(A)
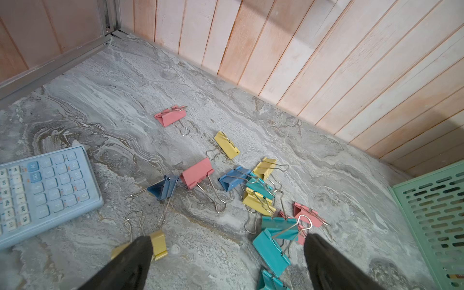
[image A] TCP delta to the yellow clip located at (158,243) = 7.6 cm left, 7.9 cm down, 5.2 cm forward
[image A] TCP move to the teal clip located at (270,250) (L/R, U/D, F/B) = 5.7 cm right, 12.4 cm down, 7.3 cm forward
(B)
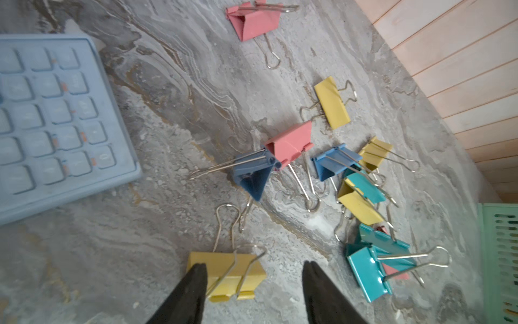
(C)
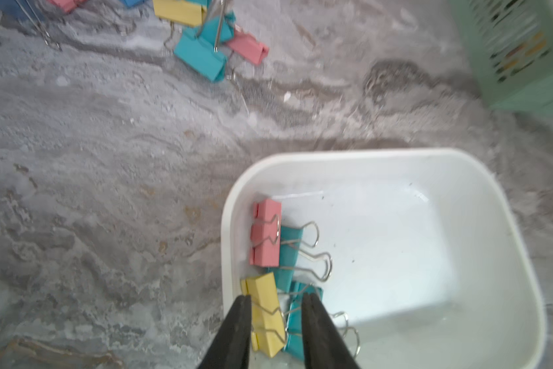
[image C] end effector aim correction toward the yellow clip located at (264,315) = 0.8 cm left, 6.8 cm down
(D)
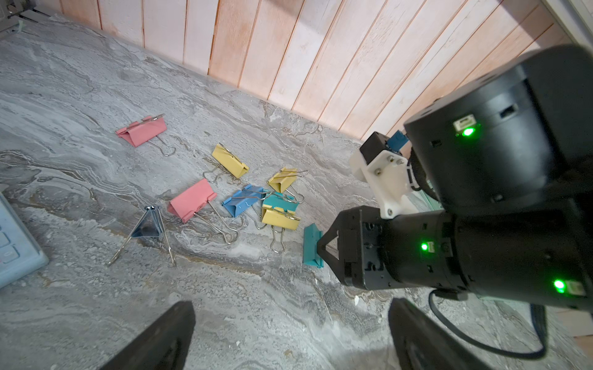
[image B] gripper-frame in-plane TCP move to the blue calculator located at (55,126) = 9.6 cm left, 6.4 cm up
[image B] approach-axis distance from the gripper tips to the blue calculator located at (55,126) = 2.4 cm
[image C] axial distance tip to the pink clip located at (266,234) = 7.2 cm
